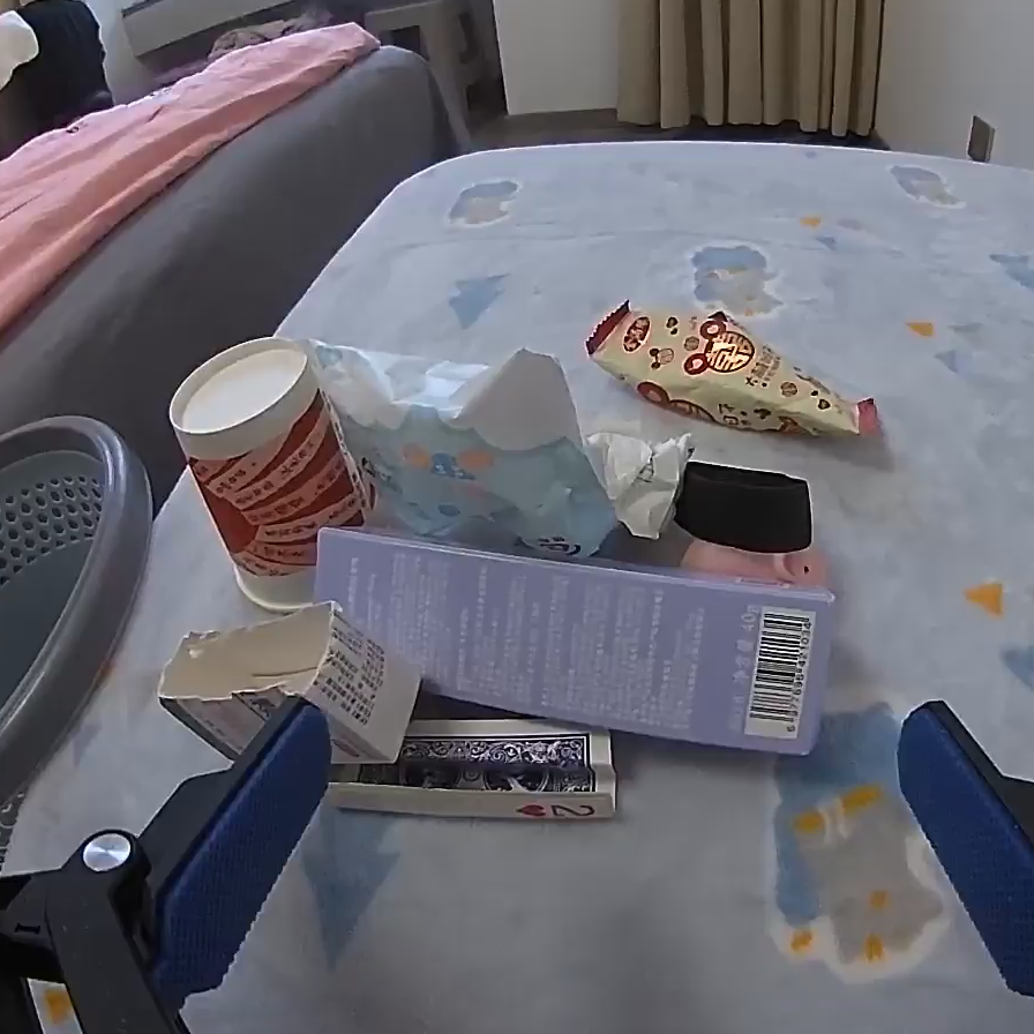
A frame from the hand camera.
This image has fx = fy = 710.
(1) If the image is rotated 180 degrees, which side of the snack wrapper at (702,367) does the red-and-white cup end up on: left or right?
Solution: Right.
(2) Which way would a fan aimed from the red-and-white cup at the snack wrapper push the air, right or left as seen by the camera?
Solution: Right.
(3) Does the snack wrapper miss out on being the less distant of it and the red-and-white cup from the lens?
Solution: Yes.
